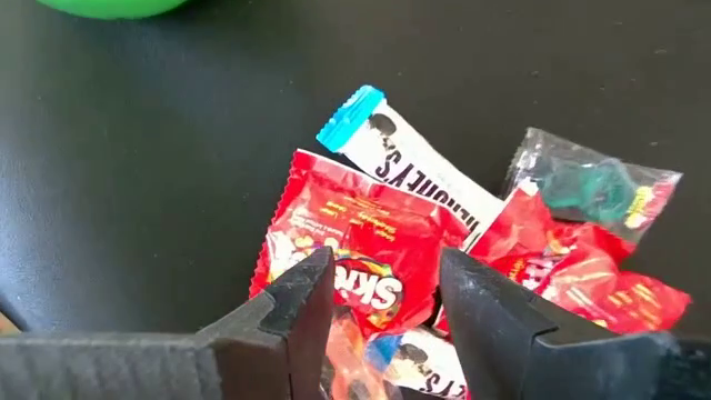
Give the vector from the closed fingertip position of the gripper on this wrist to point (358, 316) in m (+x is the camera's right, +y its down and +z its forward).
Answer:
(-0.010, 0.029, 0.044)

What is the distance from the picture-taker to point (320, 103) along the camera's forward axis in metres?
0.16

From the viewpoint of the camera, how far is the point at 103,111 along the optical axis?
15.7 centimetres

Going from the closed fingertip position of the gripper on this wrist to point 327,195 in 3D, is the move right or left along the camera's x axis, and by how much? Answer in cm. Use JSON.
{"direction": "left", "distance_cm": 2.3}

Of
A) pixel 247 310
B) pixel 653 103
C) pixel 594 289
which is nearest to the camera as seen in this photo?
pixel 247 310

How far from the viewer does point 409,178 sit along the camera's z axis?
0.16 meters

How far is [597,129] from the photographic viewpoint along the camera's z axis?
17.2 cm

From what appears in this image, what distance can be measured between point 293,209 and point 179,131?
6.3 centimetres

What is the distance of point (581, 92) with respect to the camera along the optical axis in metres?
0.17

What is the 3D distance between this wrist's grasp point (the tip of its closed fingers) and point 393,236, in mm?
42

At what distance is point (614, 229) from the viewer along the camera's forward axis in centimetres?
16.3

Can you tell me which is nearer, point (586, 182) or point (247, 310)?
point (247, 310)

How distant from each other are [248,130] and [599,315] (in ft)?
0.56

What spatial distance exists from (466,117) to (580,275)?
8.5 centimetres

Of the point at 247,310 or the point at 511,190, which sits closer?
the point at 247,310

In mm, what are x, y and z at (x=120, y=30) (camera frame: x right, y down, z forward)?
(-105, -76, 157)

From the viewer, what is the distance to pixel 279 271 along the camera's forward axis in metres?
0.15

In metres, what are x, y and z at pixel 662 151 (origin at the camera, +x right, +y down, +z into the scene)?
(0.149, -0.025, 0.174)

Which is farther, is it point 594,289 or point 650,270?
point 650,270

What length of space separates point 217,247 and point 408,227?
86 millimetres

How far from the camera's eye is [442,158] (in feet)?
0.53

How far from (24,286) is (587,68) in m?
0.28

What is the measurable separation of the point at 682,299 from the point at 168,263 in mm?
233

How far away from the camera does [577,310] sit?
0.15 meters

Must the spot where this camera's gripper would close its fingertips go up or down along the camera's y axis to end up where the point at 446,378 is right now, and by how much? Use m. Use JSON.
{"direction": "down", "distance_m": 0.056}

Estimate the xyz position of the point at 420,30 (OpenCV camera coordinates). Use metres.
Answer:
(0.029, -0.079, 0.165)

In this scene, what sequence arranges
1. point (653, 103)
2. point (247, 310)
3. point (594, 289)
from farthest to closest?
1. point (653, 103)
2. point (594, 289)
3. point (247, 310)
